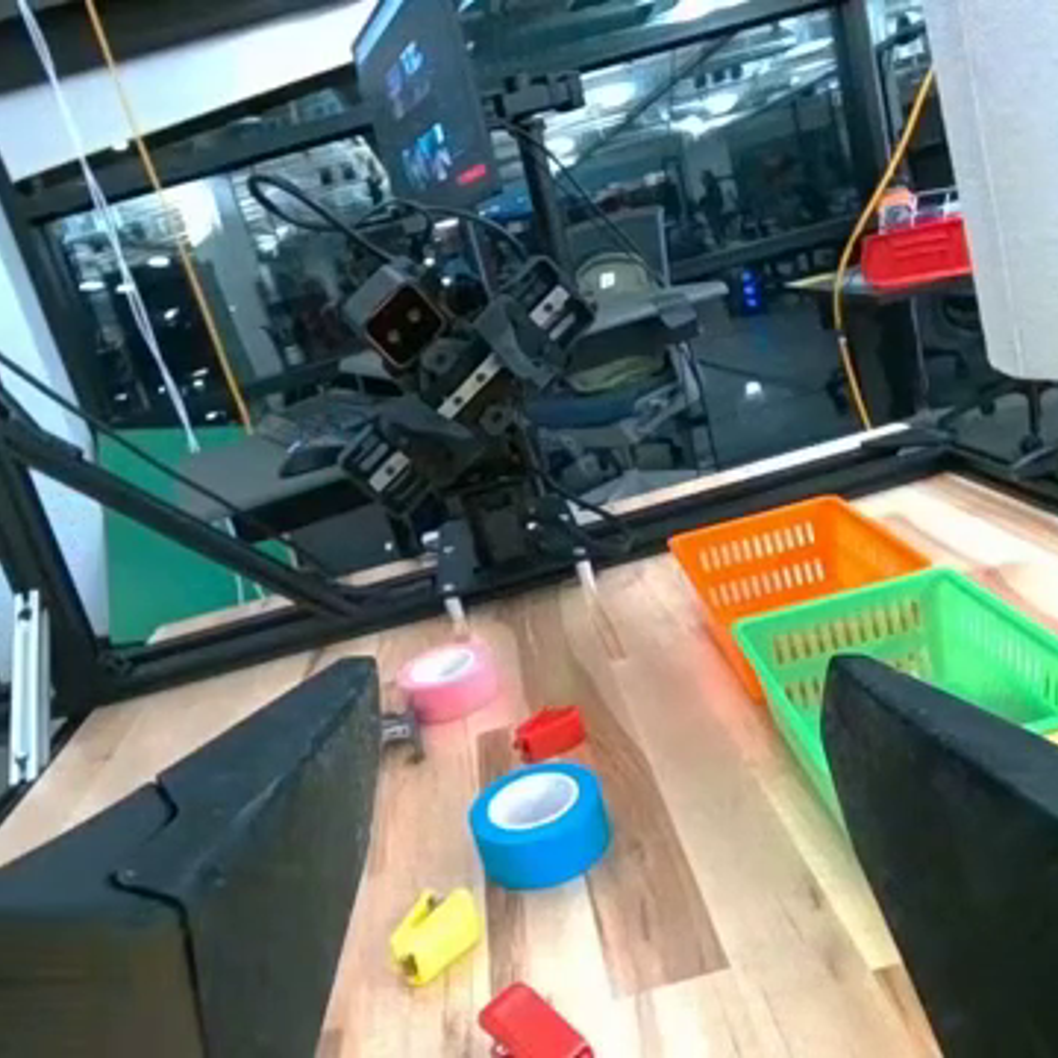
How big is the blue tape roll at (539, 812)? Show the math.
Actual size ≈ 5.6 cm
Edges: (478, 842), (602, 808)
Apparent size = √((602 - 478)² + (842 - 808)²) = 129 px
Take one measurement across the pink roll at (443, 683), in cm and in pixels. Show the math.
Actual size ≈ 5.4 cm
Edges: (407, 696), (491, 668)
Apparent size = √((491 - 407)² + (696 - 668)²) = 89 px
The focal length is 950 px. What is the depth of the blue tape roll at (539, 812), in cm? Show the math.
Distance from the camera = focal length × actual size / apparent size = 950 × 5.6 / 129 = 41.2 cm
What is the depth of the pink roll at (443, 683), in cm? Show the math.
Distance from the camera = focal length × actual size / apparent size = 950 × 5.4 / 89 = 57.6 cm
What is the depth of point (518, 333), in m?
0.586
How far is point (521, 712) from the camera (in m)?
0.566
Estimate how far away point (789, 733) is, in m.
0.430
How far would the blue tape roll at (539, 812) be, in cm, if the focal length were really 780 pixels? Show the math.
Distance from the camera = focal length × actual size / apparent size = 780 × 5.6 / 129 = 33.9 cm
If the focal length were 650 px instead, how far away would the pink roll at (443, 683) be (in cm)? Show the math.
Distance from the camera = focal length × actual size / apparent size = 650 × 5.4 / 89 = 39.4 cm
